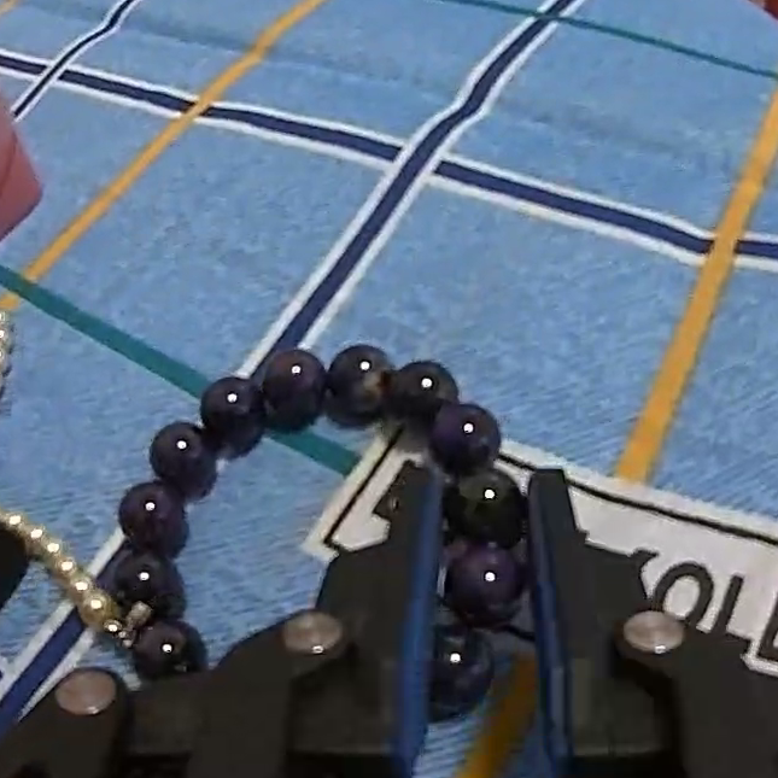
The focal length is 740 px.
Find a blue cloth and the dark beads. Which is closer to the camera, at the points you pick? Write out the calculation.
Blue cloth: pixel (620, 158), depth ≈ 18.3 cm
Dark beads: pixel (306, 387), depth ≈ 14.3 cm
Compare the depths: 14.3 < 18.3
Closer to the camera: dark beads
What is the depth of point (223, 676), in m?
0.069
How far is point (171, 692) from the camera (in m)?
0.071
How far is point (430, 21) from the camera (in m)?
0.229
